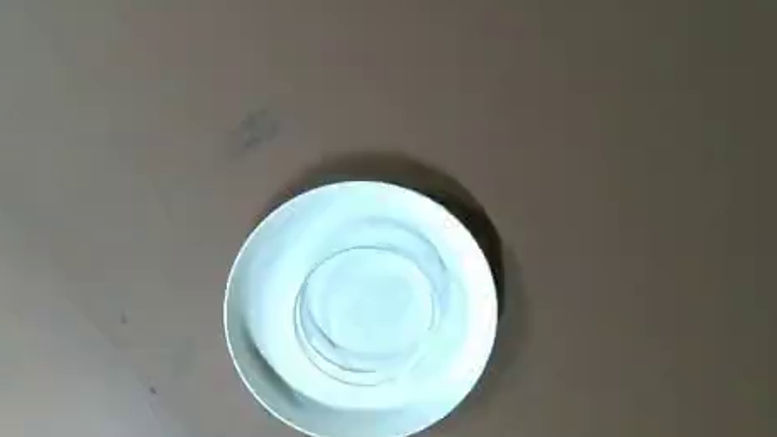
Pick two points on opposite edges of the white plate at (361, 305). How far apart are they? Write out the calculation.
Physical span ≈ 18.4 cm
Opposite edges: (224, 312), (496, 312)
Apparent span = 496 − 224 = 272 px
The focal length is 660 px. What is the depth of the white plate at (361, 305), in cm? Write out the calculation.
Depth = focal length × physical span / apparent span = 660 × 18.4 / 272 = 44.6 cm
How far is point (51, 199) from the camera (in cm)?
45.0
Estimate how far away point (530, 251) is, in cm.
44.9
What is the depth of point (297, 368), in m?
0.468
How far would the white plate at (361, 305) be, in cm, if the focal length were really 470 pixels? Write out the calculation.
Depth = focal length × physical span / apparent span = 470 × 18.4 / 272 = 31.8 cm
